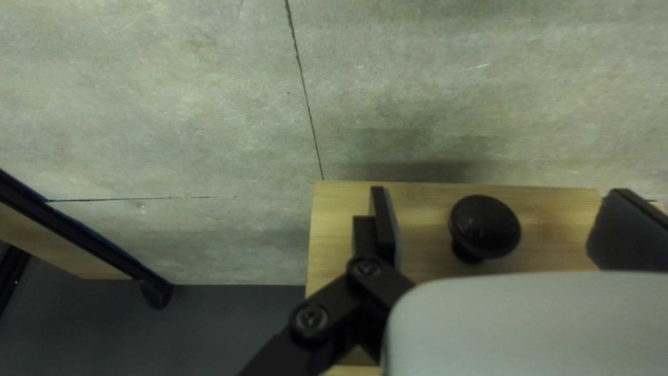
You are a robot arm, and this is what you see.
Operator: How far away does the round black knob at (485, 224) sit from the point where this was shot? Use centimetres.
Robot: ~16.5 cm
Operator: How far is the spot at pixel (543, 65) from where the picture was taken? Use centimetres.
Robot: ~23.1 cm
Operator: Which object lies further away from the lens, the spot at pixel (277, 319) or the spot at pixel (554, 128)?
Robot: the spot at pixel (277, 319)
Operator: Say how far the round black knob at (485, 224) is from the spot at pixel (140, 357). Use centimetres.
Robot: ~68.0 cm
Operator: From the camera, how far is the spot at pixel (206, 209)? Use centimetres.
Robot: ~41.2 cm
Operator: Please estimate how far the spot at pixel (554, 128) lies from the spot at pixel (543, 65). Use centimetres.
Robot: ~6.8 cm
